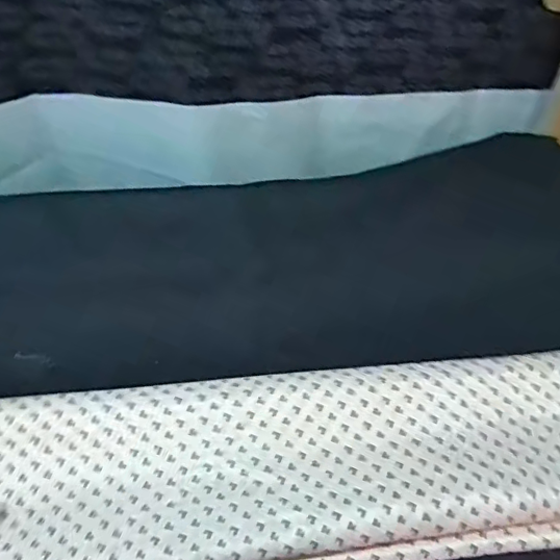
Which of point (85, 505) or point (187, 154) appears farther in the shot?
point (187, 154)

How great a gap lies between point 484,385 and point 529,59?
0.464 meters

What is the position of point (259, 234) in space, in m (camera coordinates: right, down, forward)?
(-0.019, -0.044, 0.632)

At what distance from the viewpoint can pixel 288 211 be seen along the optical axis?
631 mm

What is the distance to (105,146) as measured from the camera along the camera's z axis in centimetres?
87.0

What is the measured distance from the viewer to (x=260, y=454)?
0.463 meters

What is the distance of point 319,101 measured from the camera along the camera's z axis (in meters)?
0.853

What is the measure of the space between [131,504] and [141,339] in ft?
0.660

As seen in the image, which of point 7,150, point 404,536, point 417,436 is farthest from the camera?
point 7,150

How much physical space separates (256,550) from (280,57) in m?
0.575

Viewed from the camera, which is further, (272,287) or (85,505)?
(272,287)

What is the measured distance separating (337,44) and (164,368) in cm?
44.2

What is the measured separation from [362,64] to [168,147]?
0.296 meters

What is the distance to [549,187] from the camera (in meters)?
0.614

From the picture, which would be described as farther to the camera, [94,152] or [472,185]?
[94,152]

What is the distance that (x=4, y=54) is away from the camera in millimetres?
759

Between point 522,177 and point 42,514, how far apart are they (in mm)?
555

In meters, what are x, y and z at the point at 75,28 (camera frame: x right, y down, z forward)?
(-0.226, -0.277, 0.722)

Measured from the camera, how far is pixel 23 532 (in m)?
0.424

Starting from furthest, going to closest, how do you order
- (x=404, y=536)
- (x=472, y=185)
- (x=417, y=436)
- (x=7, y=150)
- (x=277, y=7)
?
(x=7, y=150) → (x=277, y=7) → (x=472, y=185) → (x=417, y=436) → (x=404, y=536)

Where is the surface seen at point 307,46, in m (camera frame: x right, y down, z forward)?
(0.038, -0.275, 0.742)

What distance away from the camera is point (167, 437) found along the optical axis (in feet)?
1.553

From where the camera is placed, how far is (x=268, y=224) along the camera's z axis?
632mm
